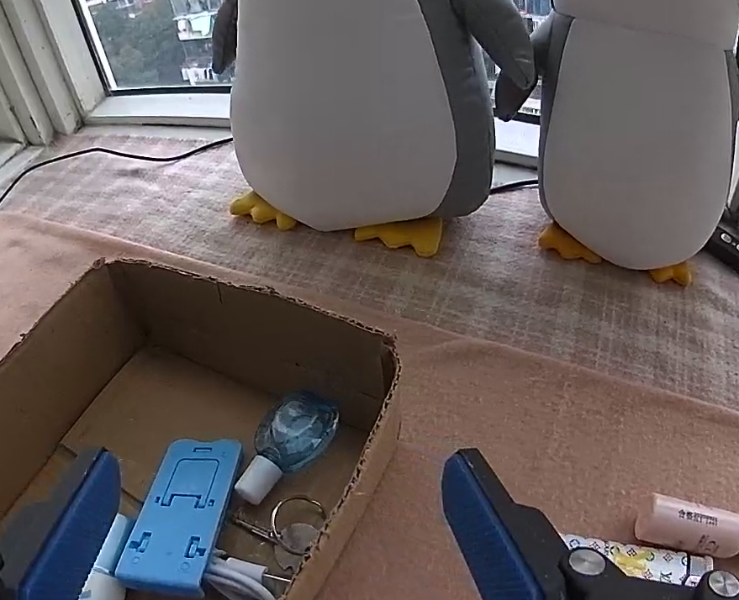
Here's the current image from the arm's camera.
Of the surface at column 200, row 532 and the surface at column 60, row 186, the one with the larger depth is the surface at column 60, row 186.
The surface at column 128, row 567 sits 16 cm from the camera.
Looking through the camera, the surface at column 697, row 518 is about 17 cm away.
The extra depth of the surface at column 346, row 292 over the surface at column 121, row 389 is 5 cm.
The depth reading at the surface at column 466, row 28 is 26 cm.
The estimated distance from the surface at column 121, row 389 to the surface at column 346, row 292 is 14 cm.
